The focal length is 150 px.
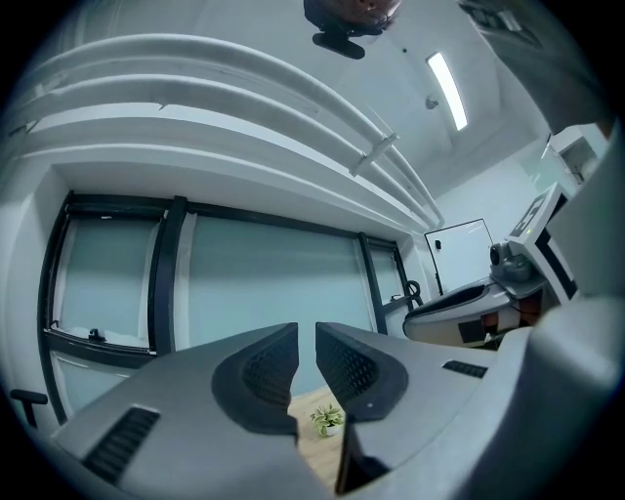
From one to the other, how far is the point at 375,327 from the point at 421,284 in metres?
1.046

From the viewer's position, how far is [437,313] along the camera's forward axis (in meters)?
0.103

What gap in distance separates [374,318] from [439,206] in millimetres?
2755

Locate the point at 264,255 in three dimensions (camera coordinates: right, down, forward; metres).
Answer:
(-0.310, 0.033, 0.986)

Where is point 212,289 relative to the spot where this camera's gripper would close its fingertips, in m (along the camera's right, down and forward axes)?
(-0.558, 0.169, 0.624)

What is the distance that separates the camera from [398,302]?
1.654 m

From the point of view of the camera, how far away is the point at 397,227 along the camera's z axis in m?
1.702

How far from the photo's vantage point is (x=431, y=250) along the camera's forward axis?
1.698 m

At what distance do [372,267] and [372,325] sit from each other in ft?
1.988

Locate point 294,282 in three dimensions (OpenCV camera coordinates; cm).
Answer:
(-10.6, 23.2, 103.8)

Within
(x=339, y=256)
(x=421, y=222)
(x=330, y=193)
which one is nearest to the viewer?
(x=330, y=193)

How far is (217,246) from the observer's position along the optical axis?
82.5 cm

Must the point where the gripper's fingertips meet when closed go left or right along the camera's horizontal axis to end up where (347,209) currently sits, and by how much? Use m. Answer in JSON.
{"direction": "right", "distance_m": 0.297}

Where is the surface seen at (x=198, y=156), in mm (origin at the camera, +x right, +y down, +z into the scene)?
(-572, -487, 577)

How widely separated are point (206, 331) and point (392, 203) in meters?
1.993

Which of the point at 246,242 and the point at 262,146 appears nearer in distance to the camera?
the point at 262,146

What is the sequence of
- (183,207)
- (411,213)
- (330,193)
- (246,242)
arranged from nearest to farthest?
(183,207) < (246,242) < (330,193) < (411,213)

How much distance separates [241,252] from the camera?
0.904m

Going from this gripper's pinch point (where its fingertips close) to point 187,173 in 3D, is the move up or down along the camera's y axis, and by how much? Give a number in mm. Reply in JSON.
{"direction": "up", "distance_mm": 437}

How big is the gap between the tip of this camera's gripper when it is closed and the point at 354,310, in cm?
131.6

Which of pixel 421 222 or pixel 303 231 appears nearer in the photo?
pixel 303 231

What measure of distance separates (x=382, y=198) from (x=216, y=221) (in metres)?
1.515

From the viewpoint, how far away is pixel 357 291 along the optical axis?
4.511ft

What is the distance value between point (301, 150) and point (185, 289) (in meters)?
1.082

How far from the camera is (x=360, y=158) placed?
0.900 meters

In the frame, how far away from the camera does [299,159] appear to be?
87.8 cm
